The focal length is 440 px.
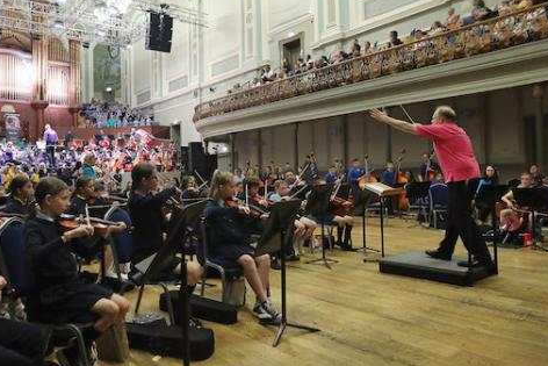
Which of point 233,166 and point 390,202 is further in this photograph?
point 233,166

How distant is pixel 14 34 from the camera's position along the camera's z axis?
834 inches

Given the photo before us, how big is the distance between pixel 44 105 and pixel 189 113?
8.19 meters

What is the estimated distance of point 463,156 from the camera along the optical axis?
472cm

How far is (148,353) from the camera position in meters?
2.97

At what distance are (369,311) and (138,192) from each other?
219cm

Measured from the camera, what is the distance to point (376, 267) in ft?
18.4

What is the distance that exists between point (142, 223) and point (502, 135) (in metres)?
10.7

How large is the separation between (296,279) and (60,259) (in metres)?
3.14

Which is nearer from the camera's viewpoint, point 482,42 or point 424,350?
point 424,350

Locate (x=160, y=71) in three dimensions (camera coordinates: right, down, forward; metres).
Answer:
(-6.16, -6.03, 23.23)

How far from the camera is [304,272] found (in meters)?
5.39

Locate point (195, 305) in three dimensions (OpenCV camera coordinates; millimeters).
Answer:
(-683, 1047, 3732)

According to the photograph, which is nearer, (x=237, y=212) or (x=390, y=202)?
(x=237, y=212)

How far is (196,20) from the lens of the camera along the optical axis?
2033cm

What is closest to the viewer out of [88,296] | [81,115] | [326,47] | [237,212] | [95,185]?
[88,296]

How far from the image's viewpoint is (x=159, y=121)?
76.2 feet

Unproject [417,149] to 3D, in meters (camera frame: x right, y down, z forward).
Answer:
(4.02, -0.97, 13.36)

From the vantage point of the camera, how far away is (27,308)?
2341mm

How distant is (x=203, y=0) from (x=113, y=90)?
31.3 ft

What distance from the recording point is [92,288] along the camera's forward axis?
2472mm

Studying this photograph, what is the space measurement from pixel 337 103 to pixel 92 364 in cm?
1036

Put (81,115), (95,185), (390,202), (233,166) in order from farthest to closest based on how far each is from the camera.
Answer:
(81,115) → (233,166) → (390,202) → (95,185)
